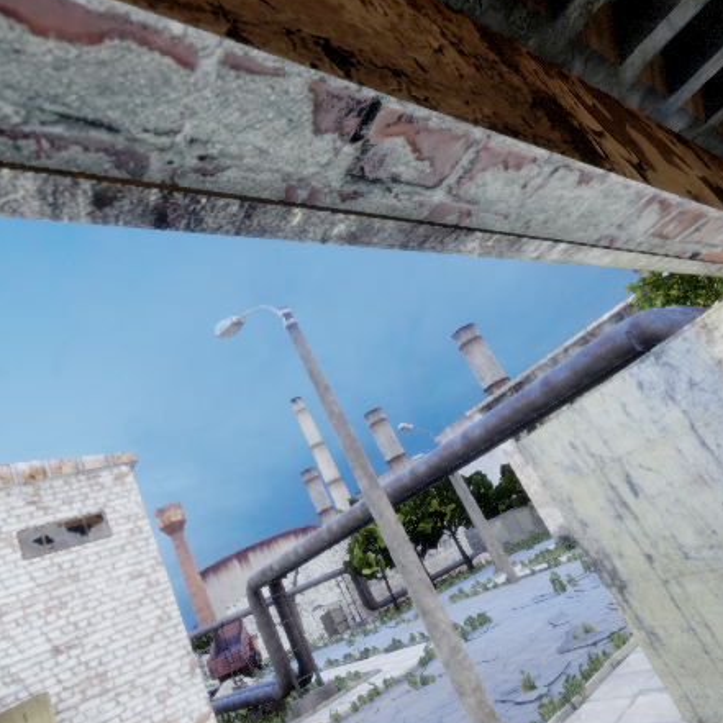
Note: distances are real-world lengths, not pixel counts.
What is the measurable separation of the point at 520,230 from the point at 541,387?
939 cm

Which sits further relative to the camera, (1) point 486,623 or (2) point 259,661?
(2) point 259,661

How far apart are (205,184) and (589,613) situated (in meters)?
16.9

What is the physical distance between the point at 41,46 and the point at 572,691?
1099 cm

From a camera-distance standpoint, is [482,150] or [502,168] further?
[502,168]

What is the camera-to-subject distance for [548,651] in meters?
12.7

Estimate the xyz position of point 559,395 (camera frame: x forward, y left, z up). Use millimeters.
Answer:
(10399, -3720, -722)

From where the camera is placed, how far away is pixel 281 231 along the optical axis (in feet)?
3.53

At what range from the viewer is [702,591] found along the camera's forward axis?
4514 mm

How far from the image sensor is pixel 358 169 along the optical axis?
1080 millimetres

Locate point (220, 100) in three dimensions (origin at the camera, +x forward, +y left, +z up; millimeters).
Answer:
(810, 213, 380)

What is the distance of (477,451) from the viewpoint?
506 inches

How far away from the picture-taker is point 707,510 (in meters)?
4.33

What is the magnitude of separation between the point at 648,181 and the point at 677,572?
417 cm

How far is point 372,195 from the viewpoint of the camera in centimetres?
117

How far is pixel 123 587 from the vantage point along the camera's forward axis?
54.5ft

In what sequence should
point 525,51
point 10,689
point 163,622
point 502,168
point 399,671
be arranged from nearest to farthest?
point 502,168
point 525,51
point 10,689
point 163,622
point 399,671

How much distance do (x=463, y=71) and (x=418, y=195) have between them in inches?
12.5

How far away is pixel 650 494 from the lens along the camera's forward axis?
187 inches

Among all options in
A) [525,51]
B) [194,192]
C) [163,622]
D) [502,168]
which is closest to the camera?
[194,192]

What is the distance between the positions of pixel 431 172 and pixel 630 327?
364 inches

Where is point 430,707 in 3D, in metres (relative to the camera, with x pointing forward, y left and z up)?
(12.22, -1.68, -8.54)
